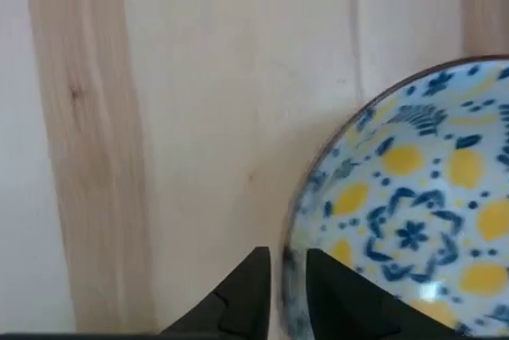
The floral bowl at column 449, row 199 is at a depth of 0.139 m.
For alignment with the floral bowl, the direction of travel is right.
